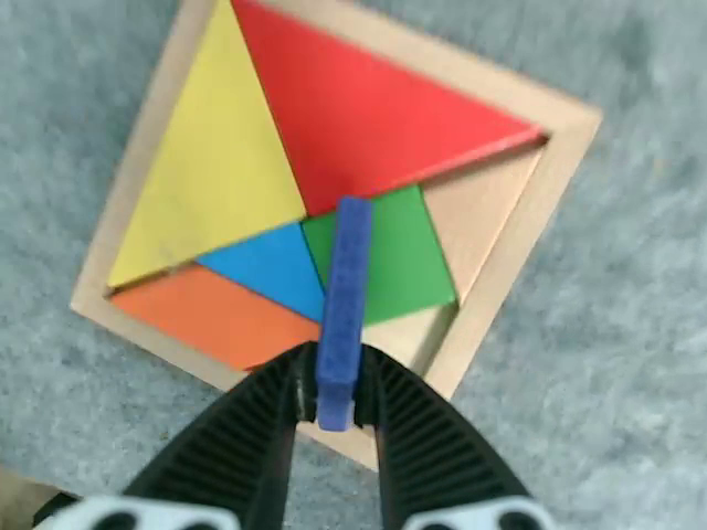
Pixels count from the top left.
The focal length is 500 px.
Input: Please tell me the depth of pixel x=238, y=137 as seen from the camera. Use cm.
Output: Its depth is about 14.4cm.
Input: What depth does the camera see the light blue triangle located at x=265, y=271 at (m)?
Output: It's roughly 0.147m from the lens.
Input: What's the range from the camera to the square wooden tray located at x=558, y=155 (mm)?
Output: Its depth is about 133mm.
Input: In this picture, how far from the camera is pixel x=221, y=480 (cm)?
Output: 8.3cm or so.
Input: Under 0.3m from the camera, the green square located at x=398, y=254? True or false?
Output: True.
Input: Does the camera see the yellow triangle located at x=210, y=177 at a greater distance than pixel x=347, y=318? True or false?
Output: True.
